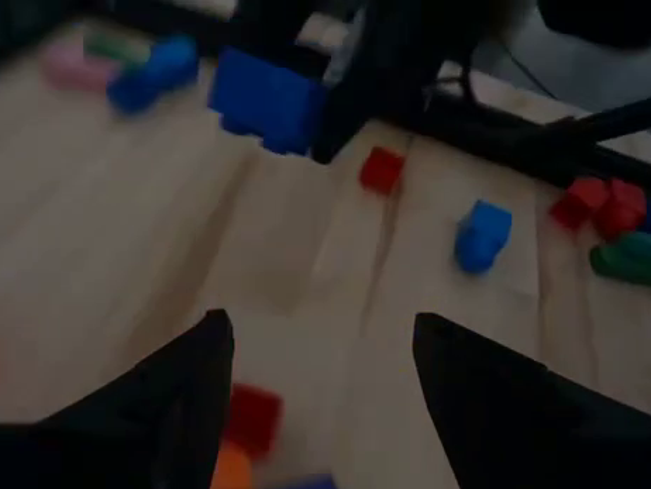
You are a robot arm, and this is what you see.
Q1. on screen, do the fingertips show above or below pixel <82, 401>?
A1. In the frame, the fingertips are above pixel <82, 401>.

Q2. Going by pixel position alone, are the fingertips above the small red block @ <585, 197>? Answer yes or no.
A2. No.

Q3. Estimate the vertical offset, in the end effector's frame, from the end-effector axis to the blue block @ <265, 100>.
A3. Move the gripper 5.3 cm up.

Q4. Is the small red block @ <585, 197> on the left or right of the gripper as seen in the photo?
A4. That's right.

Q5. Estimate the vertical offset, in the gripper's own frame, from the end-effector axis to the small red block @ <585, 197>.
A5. The gripper should go 3.6 cm down.

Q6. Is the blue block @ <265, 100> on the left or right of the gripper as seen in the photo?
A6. That's left.

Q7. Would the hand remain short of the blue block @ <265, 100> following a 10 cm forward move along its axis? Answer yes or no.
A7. No

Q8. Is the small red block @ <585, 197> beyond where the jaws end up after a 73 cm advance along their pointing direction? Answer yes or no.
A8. No

